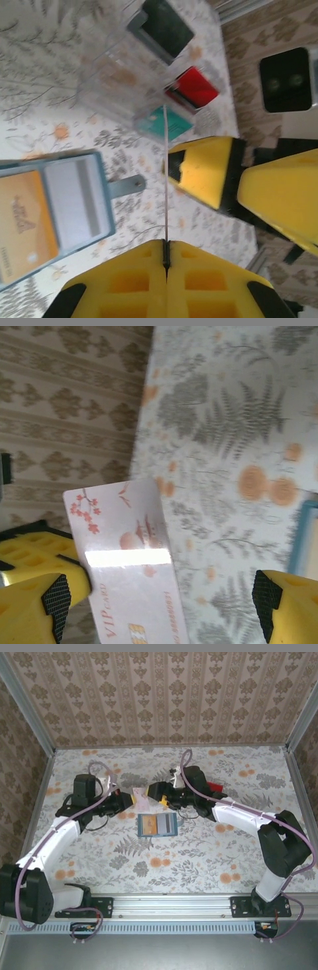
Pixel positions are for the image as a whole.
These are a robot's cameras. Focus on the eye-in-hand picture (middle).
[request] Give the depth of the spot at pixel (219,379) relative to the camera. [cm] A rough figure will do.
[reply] 36 cm
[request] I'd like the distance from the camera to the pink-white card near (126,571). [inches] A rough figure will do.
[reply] 5 in
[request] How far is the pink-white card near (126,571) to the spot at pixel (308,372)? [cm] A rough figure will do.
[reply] 25 cm
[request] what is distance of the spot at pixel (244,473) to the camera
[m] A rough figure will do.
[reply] 0.30 m
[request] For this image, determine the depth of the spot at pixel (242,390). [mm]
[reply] 317 mm
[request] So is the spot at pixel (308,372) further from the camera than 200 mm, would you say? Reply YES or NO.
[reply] YES
